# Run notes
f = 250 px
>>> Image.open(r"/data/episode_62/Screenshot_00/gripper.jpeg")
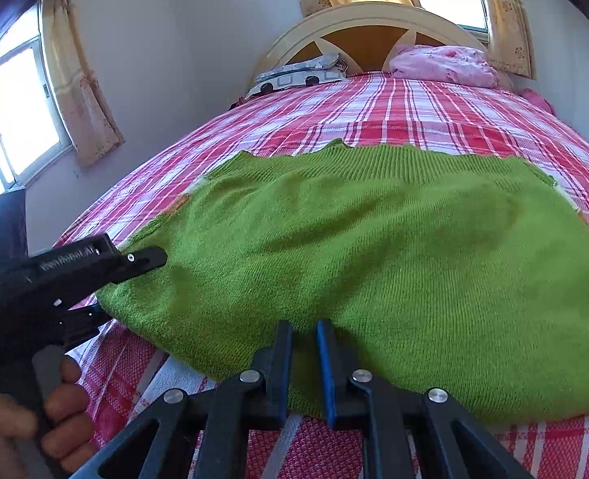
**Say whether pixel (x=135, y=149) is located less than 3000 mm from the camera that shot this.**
Yes.

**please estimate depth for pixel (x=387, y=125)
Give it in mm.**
355 mm.

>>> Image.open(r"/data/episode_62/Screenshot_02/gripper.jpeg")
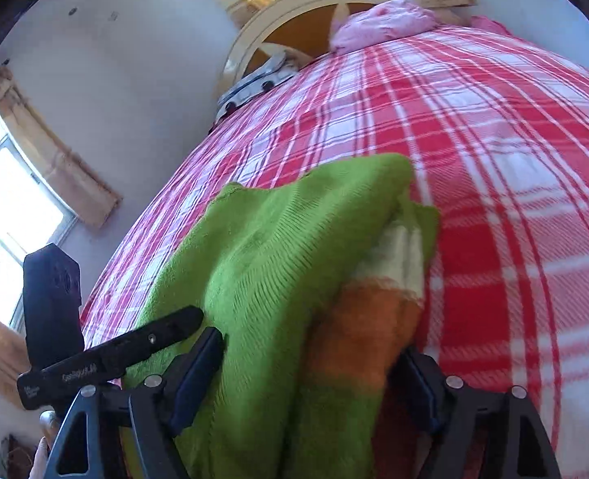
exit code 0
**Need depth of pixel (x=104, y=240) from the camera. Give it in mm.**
1316 mm.

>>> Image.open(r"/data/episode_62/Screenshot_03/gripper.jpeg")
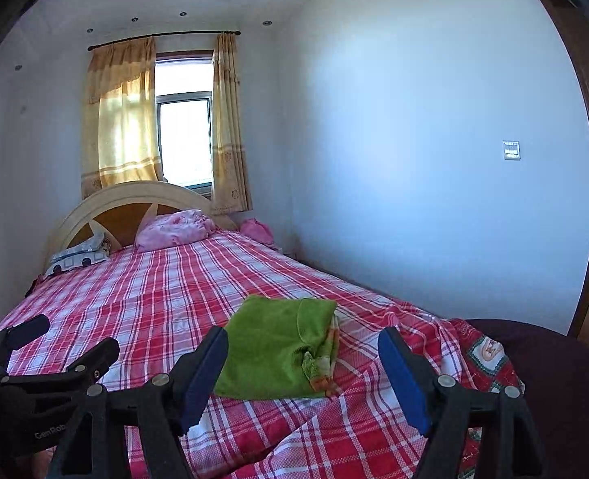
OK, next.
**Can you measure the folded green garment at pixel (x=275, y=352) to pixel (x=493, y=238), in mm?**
1114 mm.

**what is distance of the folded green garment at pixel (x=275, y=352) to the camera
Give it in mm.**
372 mm.

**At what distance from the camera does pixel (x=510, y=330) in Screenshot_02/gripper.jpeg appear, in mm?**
69 mm.

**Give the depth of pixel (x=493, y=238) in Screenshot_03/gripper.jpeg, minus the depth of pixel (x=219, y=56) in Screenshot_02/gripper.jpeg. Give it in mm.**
-510 mm.

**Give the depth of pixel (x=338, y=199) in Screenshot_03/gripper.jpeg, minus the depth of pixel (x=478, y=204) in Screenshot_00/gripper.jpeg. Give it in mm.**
1735 mm.

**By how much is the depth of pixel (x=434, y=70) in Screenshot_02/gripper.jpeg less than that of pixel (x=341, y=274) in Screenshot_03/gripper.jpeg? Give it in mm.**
1727 mm.

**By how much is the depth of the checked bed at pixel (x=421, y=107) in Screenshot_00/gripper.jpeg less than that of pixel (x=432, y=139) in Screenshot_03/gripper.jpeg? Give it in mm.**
654 mm.

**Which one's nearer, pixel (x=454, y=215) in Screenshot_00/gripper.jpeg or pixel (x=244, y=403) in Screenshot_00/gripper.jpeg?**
Pixel (x=244, y=403) in Screenshot_00/gripper.jpeg.

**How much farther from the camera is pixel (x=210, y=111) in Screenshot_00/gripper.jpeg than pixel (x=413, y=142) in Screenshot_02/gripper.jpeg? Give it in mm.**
1638 mm.

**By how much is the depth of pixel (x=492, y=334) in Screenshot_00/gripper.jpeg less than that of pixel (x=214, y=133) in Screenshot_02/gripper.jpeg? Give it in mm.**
1034 mm.

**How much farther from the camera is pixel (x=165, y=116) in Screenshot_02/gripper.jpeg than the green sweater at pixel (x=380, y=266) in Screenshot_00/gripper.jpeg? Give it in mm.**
1640 mm.

